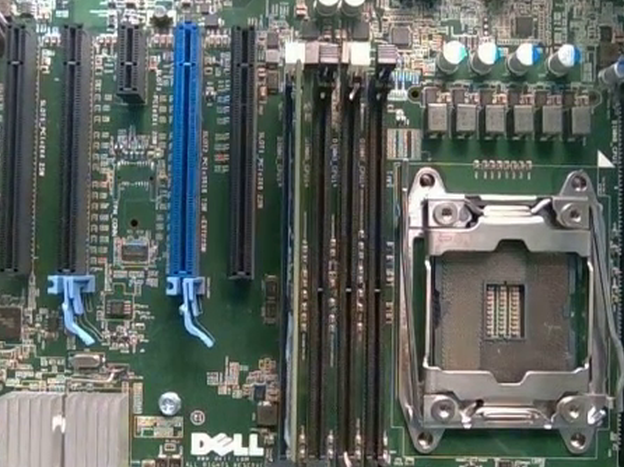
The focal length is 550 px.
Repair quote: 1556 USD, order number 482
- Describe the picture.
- A green Dell computer motherboard is seen from above, with expansion slots on the left, memory slots in the middle and a metal-framed processor socket on the right.
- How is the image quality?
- The board is evenly lit, but the image is slightly soft and fine print is hard to read.
- More than 3 inches between the camera and the motherboard seen at <136, 344>? Answer in JSON.
- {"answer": true}
- Between point <221, 399> and point <419, 210>, how far is it (inches)? Round it. Answer in JSON.
- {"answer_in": 4}
- Measure point <445, 294> to the empty processor socket seen at <508, 302>, straight line. Answer in inches. Round it. Answer in JSON.
- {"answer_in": 1}
- Guess how far the empty processor socket seen at <508, 302> is from the lens. Answer in inches. Round it. Answer in JSON.
- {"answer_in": 8}
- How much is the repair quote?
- The repair quote is 1556 USD.
